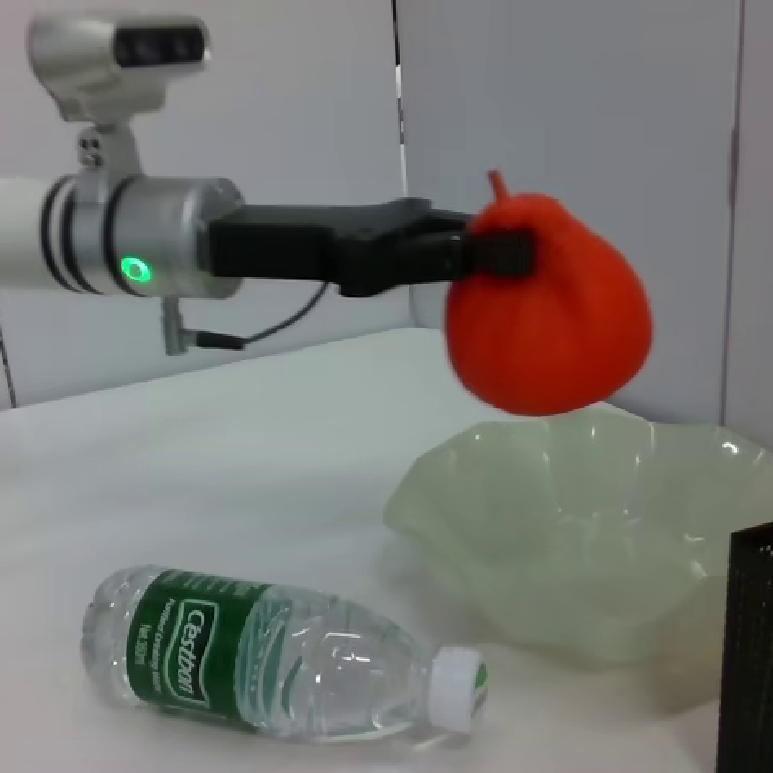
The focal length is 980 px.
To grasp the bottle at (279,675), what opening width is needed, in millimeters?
62 mm
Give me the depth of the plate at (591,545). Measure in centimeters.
56.2 cm
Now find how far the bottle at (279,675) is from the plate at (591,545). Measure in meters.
0.231 m
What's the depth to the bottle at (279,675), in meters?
0.405 m
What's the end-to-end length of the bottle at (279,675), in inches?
7.0 in
